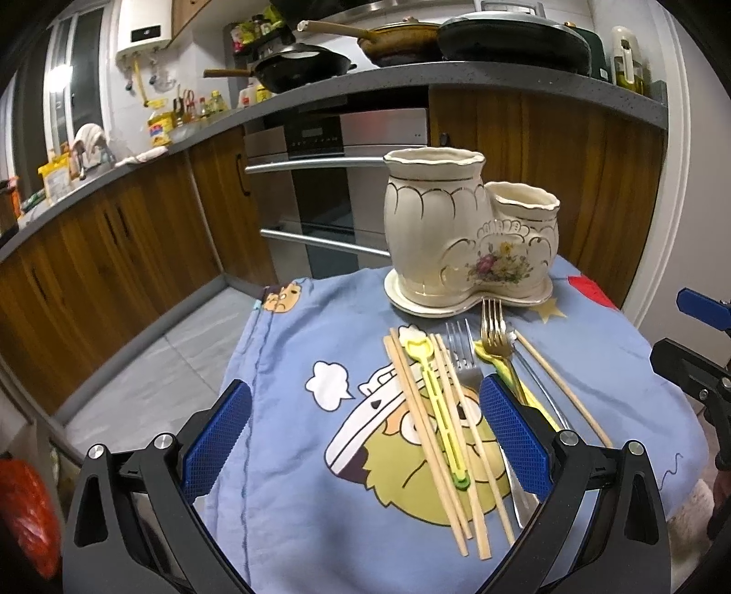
Please determine how far apart point column 348, row 230 and point column 510, row 351 are. I need it in millimetres. Roughly is fine. Answer in JSON.
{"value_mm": 548}
Point column 510, row 351 and point column 360, row 239: which one is nearer to the camera? Answer in JSON.
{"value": "point column 510, row 351"}
Now determine: point column 290, row 344 or point column 348, row 230, which is farther from the camera? Answer in JSON.
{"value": "point column 348, row 230"}
I need to know which is nearer the camera, point column 566, row 106 or point column 546, row 249. Answer in JSON.
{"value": "point column 546, row 249"}
How much distance lies between point column 290, row 344 and point column 548, row 283, point to point, in millimetres? Roughly is fine. Answer in JSON.
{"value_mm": 276}
please estimate depth for point column 548, row 283
I need it in millimetres. Roughly is fine. Answer in JSON.
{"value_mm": 260}
If you measured straight from point column 566, row 106 to point column 546, row 249 with a ruler, what would you get, in millimetres? Roughly is fine. Answer in JSON.
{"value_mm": 313}
